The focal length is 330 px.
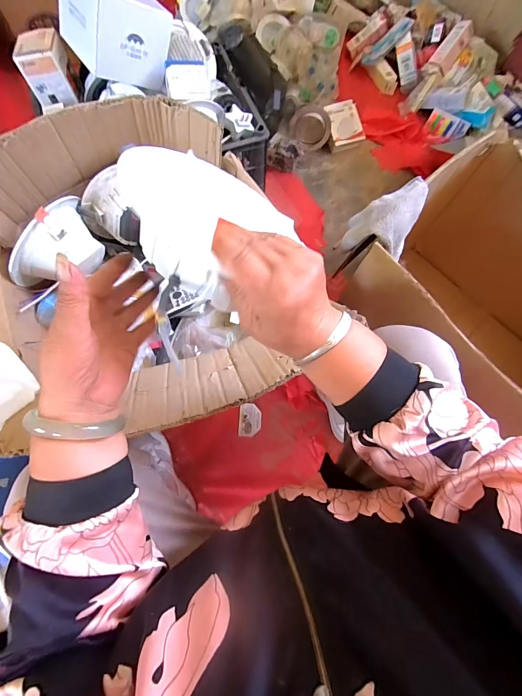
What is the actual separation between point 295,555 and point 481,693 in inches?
5.37

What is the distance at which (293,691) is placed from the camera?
0.175 m

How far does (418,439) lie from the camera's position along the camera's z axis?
277 mm

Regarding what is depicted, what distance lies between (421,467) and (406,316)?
1.139 ft

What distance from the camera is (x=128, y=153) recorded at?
0.889 ft

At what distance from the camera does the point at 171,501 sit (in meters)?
0.420

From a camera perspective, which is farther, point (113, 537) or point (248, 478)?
point (248, 478)

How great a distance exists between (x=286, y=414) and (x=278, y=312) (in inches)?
24.78

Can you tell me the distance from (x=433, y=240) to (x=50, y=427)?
102.8 cm

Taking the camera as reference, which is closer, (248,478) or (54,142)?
(54,142)

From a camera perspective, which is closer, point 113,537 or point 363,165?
point 113,537

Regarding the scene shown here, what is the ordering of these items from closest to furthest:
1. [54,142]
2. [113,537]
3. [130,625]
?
1. [130,625]
2. [113,537]
3. [54,142]

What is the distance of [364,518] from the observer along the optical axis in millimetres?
269

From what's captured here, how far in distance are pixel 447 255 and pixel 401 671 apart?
1027 millimetres

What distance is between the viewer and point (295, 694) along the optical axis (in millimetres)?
174

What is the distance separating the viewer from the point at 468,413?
0.964 feet

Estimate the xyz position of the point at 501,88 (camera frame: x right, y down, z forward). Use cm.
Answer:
(85.0, -91.6, 117.9)

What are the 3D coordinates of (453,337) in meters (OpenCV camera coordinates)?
(0.296, -0.017, 0.512)

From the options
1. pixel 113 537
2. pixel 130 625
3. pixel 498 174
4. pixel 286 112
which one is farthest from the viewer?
pixel 286 112

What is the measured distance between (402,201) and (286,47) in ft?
2.917

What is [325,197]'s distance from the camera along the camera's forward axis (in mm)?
1076

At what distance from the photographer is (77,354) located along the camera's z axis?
252mm

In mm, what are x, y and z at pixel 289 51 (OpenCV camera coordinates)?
(92, -951, 1071)
